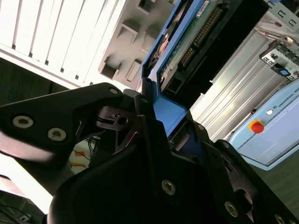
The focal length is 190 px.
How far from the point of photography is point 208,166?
88 millimetres

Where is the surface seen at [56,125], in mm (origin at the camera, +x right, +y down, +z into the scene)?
(-36, 6, 72)

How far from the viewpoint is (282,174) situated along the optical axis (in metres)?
1.92

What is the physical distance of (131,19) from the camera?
1.318 feet

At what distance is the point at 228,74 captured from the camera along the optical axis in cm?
47.3

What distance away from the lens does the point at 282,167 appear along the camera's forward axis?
186.8 centimetres

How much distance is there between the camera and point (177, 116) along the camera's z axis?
13.2 cm

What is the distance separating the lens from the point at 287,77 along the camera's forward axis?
0.35 meters

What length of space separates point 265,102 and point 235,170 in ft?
1.46

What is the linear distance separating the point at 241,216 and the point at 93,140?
144.2 centimetres

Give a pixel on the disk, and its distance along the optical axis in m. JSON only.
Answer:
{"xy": [196, 37], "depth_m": 0.117}

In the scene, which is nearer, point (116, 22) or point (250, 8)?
point (250, 8)

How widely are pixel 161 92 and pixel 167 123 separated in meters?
0.02

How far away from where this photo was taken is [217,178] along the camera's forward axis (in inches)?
3.28

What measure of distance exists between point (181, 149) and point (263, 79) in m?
0.46

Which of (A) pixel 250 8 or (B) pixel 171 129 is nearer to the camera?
(A) pixel 250 8

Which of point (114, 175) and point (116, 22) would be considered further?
point (116, 22)

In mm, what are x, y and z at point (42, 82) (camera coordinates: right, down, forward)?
(-783, -206, 1344)
